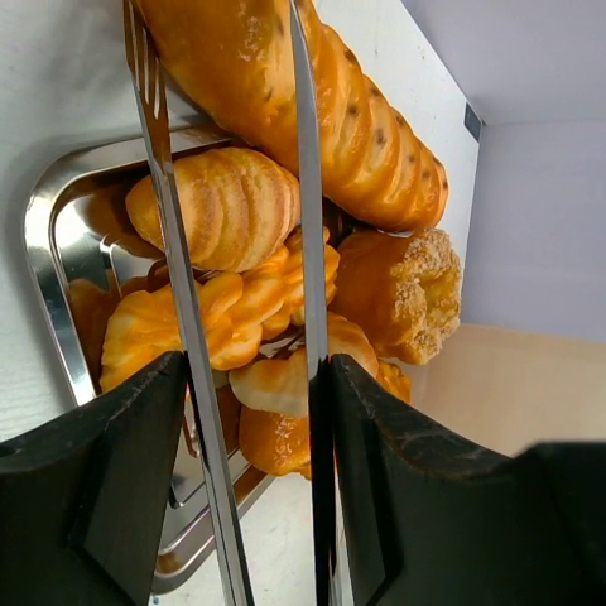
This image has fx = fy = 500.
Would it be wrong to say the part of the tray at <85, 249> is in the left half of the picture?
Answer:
No
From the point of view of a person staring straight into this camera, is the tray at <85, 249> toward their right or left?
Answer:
Right
